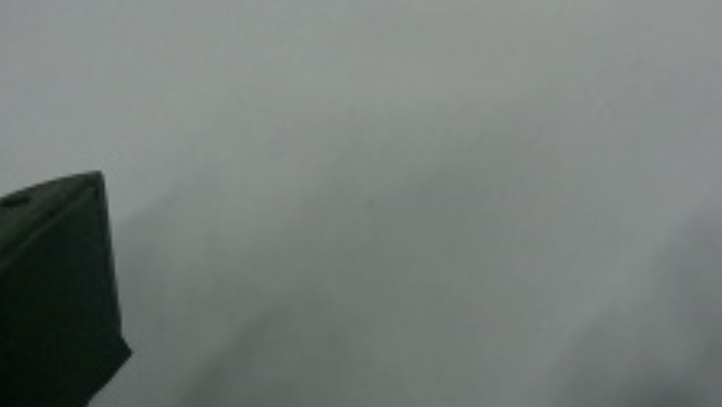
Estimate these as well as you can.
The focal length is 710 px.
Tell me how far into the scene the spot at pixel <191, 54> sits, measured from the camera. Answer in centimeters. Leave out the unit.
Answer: 14.3
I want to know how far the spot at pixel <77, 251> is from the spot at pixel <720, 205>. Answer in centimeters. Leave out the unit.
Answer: 10.8
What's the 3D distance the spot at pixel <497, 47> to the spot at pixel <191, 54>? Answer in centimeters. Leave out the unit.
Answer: 6.2
